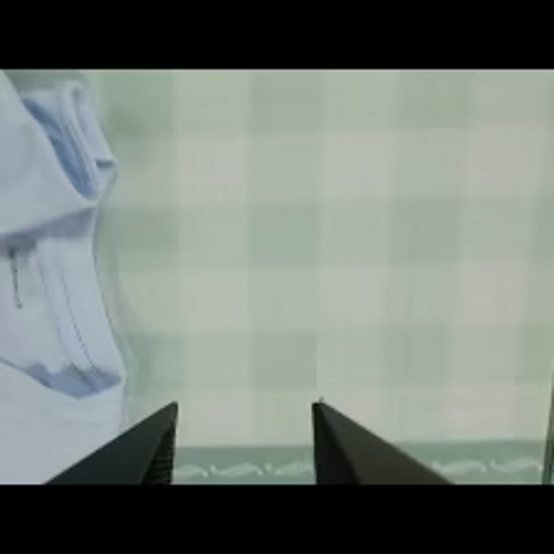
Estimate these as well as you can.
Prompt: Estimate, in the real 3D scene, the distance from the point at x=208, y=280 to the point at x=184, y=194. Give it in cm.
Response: 5.4

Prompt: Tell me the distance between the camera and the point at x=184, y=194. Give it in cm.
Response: 33.3

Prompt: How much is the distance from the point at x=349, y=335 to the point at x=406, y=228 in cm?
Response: 7.3

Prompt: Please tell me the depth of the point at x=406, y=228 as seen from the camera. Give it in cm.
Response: 33.7

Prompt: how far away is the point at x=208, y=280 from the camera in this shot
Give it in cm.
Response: 34.6

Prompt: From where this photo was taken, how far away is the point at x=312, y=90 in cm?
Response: 31.7

